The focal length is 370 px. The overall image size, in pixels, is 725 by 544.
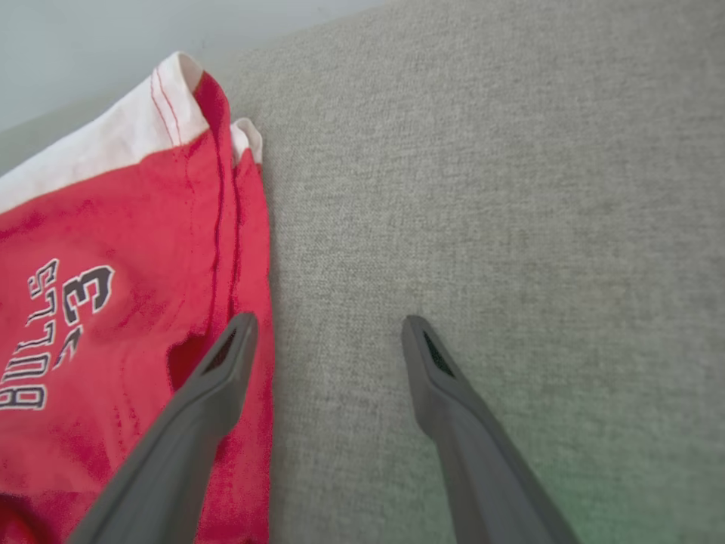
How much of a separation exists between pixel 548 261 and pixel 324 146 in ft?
0.34

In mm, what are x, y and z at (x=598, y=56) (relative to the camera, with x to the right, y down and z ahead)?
(94, -86, 152)

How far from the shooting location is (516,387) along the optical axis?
11.3cm

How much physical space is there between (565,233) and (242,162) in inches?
4.94

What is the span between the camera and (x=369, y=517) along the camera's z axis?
0.11 meters

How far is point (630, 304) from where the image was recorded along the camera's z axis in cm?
11.4

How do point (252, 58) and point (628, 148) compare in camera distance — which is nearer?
point (628, 148)

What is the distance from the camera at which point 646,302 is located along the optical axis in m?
0.11

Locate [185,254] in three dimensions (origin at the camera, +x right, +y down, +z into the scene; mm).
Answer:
(-69, -7, 139)

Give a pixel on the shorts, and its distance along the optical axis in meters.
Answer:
[41, 325], 0.132 meters

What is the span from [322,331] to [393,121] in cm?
9.8

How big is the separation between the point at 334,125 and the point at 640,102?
0.12 meters

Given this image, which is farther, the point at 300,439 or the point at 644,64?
the point at 644,64

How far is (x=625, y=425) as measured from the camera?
0.340 feet

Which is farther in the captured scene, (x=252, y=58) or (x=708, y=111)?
(x=252, y=58)

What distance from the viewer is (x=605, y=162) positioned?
0.13 metres

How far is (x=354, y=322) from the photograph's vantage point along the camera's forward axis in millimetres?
132

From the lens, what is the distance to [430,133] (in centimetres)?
15.8
